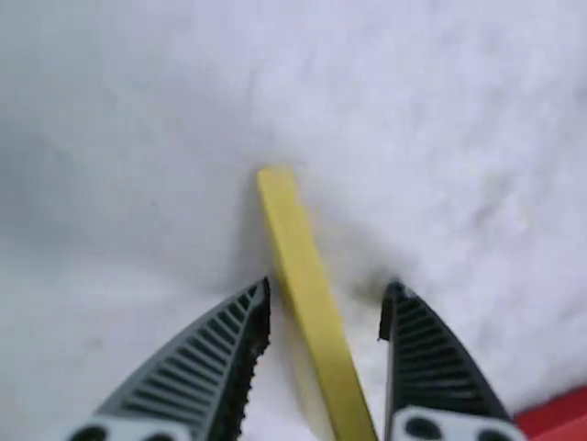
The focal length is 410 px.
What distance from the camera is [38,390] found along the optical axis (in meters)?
0.137

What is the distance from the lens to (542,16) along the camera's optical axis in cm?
8.7

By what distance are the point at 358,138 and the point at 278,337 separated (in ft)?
0.209

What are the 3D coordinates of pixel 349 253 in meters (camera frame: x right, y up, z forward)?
(0.015, -0.008, 0.112)

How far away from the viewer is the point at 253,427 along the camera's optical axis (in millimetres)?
143

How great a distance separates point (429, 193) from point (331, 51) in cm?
4.2

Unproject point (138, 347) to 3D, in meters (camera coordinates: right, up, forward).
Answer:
(-0.047, -0.039, 0.128)

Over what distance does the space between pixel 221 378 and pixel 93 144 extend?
0.062 meters

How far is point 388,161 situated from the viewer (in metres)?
0.101

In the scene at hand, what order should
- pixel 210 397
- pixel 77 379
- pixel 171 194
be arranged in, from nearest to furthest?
1. pixel 210 397
2. pixel 171 194
3. pixel 77 379

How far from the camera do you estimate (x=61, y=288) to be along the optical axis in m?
0.118

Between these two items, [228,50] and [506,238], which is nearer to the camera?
[228,50]

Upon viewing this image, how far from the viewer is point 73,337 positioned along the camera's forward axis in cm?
12.6

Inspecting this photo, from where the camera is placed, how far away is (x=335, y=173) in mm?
102

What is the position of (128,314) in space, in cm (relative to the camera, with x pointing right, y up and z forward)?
(-4.8, -2.7, 12.2)

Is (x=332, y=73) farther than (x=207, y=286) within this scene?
No

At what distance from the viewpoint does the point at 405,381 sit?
3.39 inches

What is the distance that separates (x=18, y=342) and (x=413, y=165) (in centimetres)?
12.7

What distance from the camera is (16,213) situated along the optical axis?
0.108 meters

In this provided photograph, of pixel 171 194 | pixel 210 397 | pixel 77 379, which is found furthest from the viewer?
pixel 77 379

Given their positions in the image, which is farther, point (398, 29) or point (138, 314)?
point (138, 314)

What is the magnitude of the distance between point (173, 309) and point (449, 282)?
7.9 cm

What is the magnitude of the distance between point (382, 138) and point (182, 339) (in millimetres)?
66
